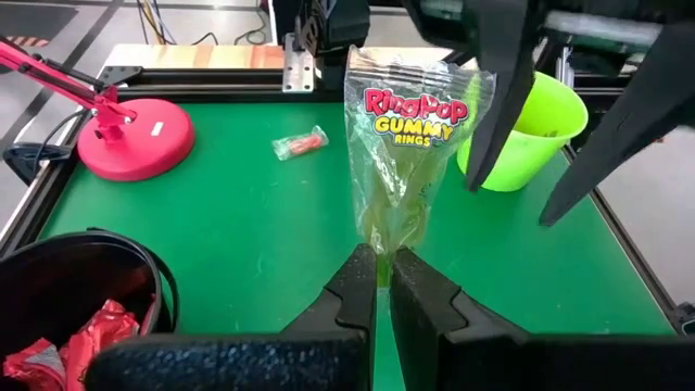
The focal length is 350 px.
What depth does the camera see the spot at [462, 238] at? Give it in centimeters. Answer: 44.3 cm.
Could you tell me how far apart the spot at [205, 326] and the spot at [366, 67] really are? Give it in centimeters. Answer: Estimated: 35.0 cm.
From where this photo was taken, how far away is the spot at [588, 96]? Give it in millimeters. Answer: The camera is 626 mm from the spot at [588, 96].
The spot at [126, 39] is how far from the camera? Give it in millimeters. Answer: 2213 mm or so.
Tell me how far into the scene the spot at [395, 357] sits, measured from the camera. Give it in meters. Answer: Maybe 0.351 m.
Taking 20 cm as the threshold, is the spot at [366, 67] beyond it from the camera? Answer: no
